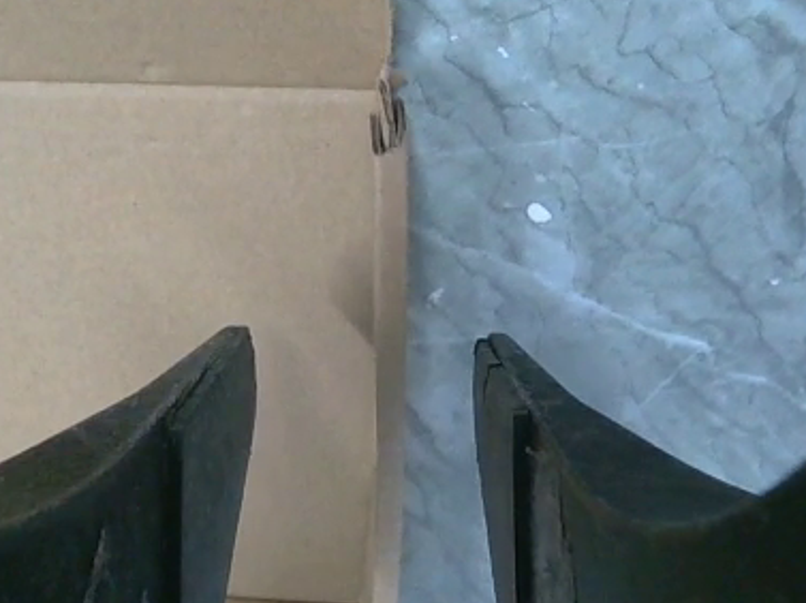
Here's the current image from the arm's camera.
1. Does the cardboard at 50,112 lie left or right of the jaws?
Pretty sure it's left.
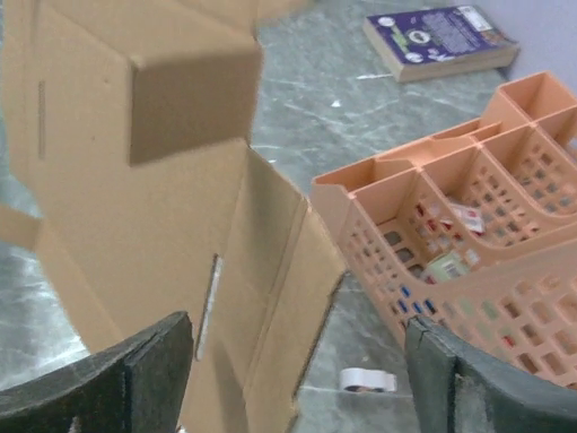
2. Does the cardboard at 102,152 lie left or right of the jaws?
Pretty sure it's left.
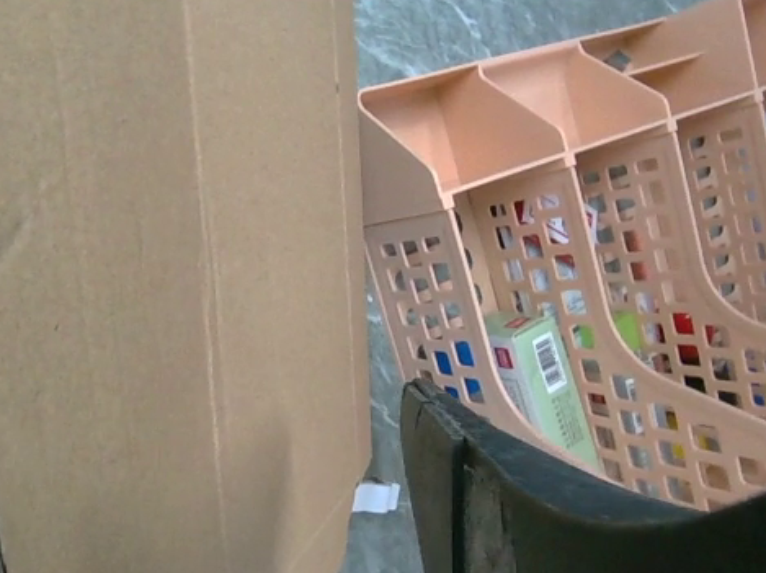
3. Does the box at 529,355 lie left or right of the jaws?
Pretty sure it's right.
